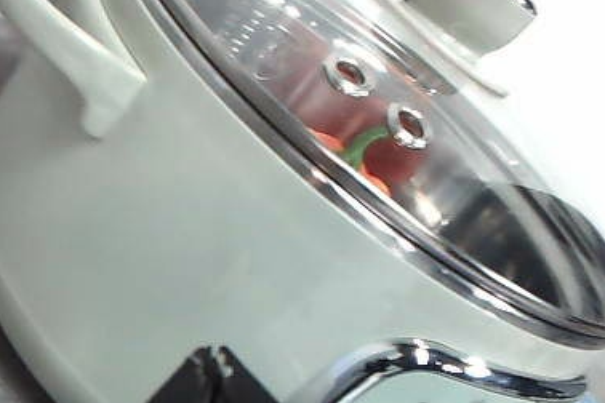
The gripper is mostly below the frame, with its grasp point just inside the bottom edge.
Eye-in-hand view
Question: Give the depth of the steamer at pixel x=170, y=242 relative to the camera. Answer in cm. Just the number.
Answer: 20.4

Question: Left of the end effector or right of it, where's the steamer at pixel x=170, y=242?
Answer: left

